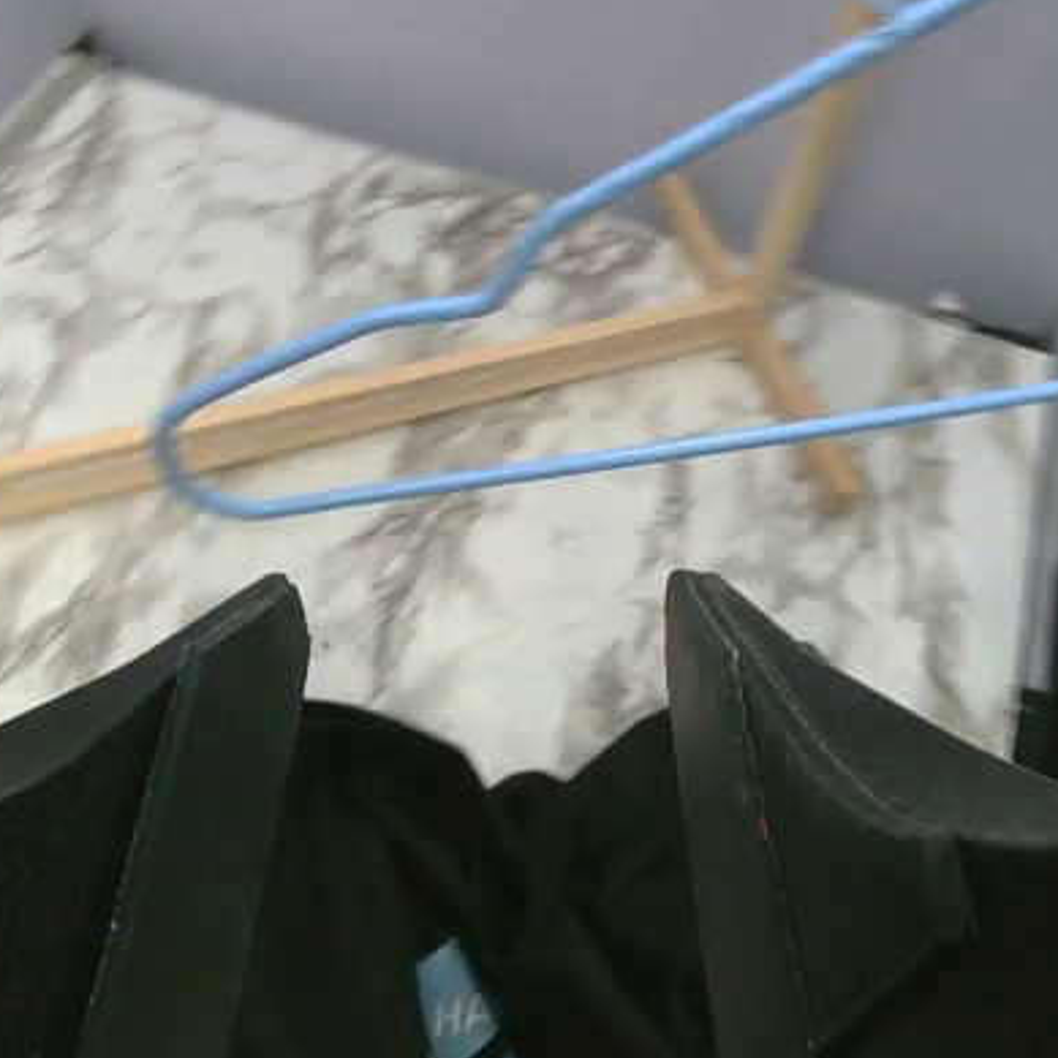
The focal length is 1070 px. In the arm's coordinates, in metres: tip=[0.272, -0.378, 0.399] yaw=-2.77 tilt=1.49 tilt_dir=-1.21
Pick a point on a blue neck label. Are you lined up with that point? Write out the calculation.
Blue neck label: pixel (458, 1021)
Going straight down, the gripper lands at: (459, 989)
Offset right in the picture ≈ 0.000 m
Offset up in the picture ≈ -0.011 m
Picture right, in the arm's axes = (cos(yaw), sin(yaw)) = (cos(-2.77), sin(-2.77)) = (-0.932, -0.363)
Picture up, in the arm's axes = (-sin(yaw), cos(yaw)) = (0.363, -0.932)
Move = offset right × picture right + offset up × picture up = 0.000 × (-0.932, -0.363) + (-0.011) × (0.363, -0.932) = (-0.004, 0.010) m
New position = tip + move = (0.272, -0.378) + (-0.004, 0.010) = (0.268, -0.368) m
Length of the move = √((-0.004)² + 0.010²) = 0.011 m
Lined up (within 0.02 m)? 0.011 < 0.02, so yes
